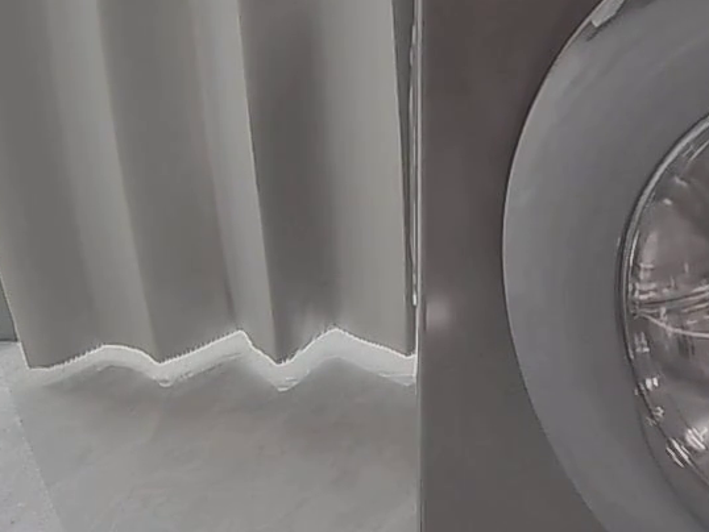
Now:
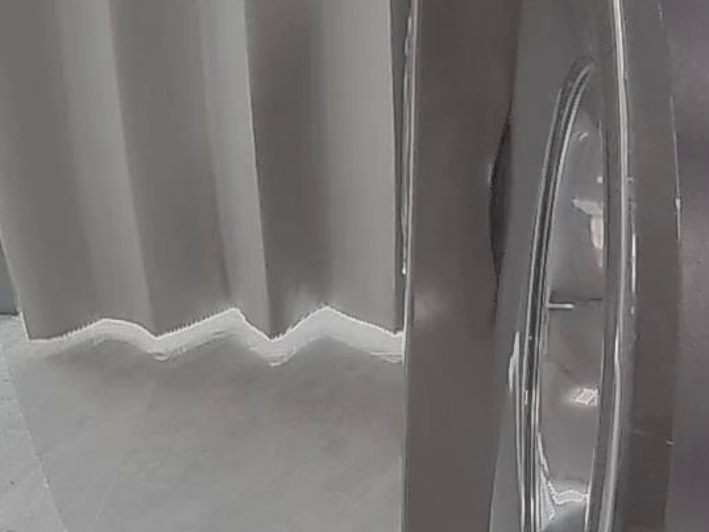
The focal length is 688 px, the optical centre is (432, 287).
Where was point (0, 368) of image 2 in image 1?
[2, 396]
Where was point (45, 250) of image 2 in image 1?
[42, 275]
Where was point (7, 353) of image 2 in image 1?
[8, 381]
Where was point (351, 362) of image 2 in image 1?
[362, 387]
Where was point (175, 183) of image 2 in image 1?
[176, 203]
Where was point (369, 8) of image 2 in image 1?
[372, 16]
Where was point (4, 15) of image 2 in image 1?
out of view
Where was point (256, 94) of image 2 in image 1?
[256, 109]
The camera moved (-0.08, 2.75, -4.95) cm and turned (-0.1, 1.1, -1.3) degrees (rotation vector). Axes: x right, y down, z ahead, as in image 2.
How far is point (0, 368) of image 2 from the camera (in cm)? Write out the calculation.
Same point in image 1: (2, 396)
Lens distortion: too large to triangulate
Depth by eye ≈ 112.1 cm
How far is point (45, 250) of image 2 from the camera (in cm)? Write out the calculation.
Same point in image 1: (42, 275)
Lens distortion: too large to triangulate
Depth by eye ≈ 111.4 cm
